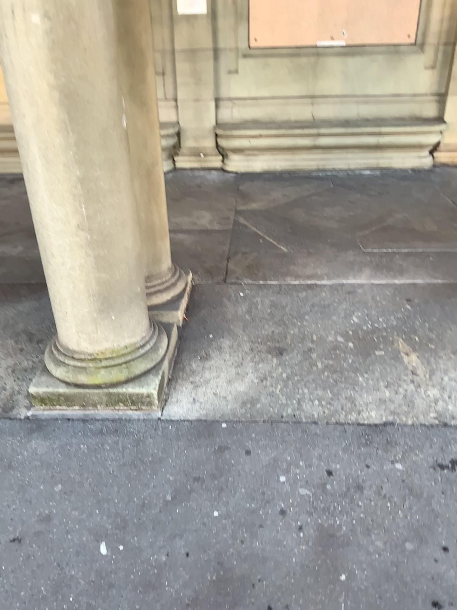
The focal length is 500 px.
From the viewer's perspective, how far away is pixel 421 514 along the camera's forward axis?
1.74 metres

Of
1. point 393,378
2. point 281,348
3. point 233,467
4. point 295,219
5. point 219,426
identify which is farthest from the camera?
point 295,219

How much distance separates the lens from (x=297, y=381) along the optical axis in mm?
2393

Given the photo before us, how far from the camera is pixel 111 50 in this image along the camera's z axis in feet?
5.90

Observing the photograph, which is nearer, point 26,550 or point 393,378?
point 26,550

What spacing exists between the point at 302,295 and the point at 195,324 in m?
0.72

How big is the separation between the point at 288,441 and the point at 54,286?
1.15 meters

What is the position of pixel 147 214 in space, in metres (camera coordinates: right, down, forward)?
(-0.38, -0.40, 2.39)

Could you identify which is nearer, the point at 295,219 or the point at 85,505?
the point at 85,505

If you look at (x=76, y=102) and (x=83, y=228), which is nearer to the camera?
(x=76, y=102)

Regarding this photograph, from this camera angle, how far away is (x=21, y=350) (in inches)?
105

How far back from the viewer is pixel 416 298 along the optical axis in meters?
3.10

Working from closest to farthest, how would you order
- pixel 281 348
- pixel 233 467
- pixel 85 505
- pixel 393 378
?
pixel 85 505
pixel 233 467
pixel 393 378
pixel 281 348

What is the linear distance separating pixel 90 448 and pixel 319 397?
1012 millimetres

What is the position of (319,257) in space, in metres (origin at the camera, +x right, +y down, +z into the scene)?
(0.66, -0.29, 3.62)

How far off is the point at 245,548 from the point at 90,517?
56 cm

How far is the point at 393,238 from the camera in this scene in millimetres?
3945

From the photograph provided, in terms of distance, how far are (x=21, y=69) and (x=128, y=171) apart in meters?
0.51

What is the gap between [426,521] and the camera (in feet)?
5.64

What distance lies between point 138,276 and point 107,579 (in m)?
1.15

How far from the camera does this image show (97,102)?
1772 mm

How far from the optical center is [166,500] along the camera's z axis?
1.83 m

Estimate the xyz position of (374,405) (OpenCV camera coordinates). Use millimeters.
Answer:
(647, 472, 2229)
